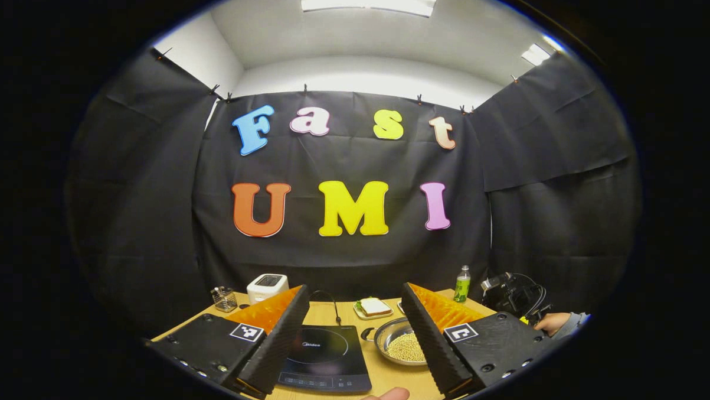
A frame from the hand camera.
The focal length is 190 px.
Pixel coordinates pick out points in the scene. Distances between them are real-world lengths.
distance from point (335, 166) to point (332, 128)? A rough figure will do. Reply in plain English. From point (335, 166) to point (332, 128) it is 253 millimetres.
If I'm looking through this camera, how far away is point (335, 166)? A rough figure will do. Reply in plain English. The z-distance from the camera to point (335, 166) is 911 millimetres.
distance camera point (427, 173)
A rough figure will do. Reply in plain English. In this image, the depth of point (427, 173) is roughly 959 millimetres.
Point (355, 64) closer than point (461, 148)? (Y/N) N
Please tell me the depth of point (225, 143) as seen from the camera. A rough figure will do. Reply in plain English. Point (225, 143) lies at roughly 826 millimetres from the camera.
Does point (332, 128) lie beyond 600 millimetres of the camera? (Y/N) Y
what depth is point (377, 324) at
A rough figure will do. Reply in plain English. Point (377, 324) lies at roughly 502 millimetres from the camera.
